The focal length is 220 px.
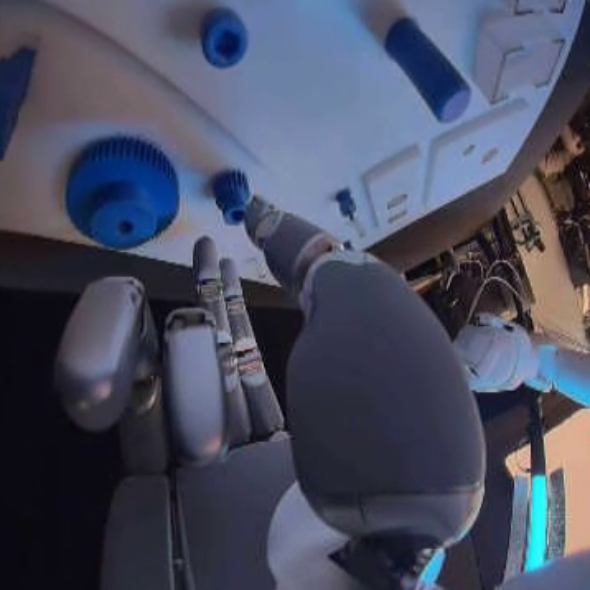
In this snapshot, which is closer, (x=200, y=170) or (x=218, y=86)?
(x=218, y=86)

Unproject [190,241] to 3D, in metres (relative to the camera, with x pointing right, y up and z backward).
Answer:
(-0.083, 0.035, -0.164)

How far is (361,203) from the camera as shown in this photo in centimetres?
21.1

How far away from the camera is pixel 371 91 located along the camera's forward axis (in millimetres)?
95

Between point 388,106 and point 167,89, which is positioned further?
point 388,106

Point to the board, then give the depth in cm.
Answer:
(313,65), 7.6 cm

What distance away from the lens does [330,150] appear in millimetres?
133

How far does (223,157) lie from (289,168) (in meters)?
0.044

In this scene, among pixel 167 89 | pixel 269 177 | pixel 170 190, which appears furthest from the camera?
pixel 269 177

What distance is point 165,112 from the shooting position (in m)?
0.075

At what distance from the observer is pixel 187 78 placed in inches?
2.52

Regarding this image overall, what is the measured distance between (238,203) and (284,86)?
0.057 meters

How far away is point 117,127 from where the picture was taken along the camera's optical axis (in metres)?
0.068

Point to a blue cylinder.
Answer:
(427, 68)

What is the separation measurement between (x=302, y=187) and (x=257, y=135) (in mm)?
60

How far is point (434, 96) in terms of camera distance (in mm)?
66

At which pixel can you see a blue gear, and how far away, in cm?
(121, 190), 7.8 cm

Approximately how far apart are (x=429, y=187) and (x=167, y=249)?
26.8 centimetres

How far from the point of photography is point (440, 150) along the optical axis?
0.516 ft

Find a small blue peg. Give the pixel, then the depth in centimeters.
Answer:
(234,190), 12.1 centimeters

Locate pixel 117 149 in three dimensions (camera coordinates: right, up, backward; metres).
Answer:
(-0.076, 0.052, -0.070)
